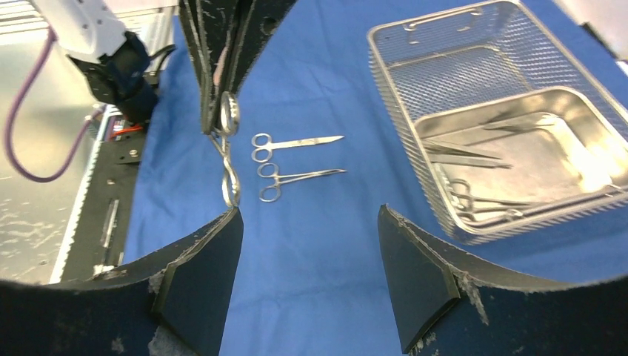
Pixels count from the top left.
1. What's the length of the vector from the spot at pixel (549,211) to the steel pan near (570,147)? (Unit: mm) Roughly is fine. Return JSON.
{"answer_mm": 160}
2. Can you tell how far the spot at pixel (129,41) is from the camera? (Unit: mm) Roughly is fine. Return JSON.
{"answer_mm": 426}
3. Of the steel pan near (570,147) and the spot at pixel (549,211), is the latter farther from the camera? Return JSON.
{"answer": false}
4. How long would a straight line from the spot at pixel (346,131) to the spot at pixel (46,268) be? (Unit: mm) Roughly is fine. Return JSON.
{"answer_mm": 451}
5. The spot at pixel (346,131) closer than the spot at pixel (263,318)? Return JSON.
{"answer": false}
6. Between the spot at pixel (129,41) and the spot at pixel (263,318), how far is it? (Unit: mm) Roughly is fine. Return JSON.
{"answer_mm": 397}
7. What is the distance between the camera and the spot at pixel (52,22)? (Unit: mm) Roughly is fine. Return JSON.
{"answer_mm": 365}
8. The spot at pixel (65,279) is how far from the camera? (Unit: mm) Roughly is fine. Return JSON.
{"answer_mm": 410}
